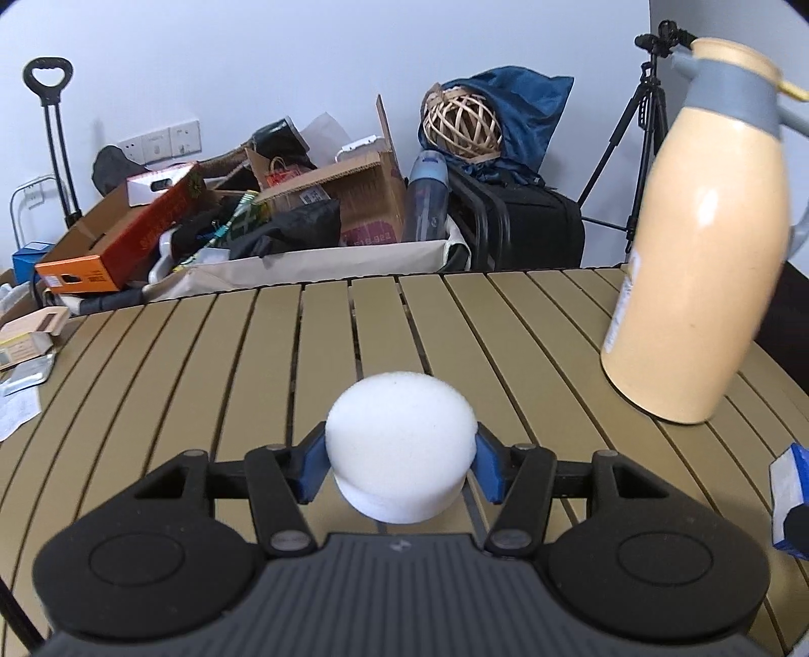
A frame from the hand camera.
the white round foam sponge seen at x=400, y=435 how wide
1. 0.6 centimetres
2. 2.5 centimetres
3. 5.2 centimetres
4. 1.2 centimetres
3
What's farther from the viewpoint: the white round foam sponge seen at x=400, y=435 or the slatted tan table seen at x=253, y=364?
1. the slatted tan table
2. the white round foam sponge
1
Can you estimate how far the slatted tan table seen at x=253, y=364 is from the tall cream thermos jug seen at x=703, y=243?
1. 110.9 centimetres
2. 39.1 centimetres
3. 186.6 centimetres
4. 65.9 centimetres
2
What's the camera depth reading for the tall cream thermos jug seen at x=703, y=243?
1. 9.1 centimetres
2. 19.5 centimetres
2
